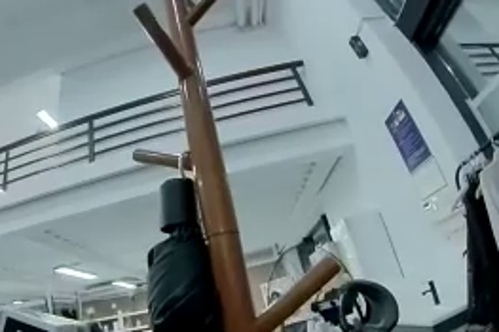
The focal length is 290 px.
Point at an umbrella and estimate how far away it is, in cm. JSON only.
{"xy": [175, 279], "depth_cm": 23.0}
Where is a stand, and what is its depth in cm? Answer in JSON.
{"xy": [202, 183], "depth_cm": 27.0}
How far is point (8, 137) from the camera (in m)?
4.550
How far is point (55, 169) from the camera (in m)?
2.970
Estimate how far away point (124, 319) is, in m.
5.383
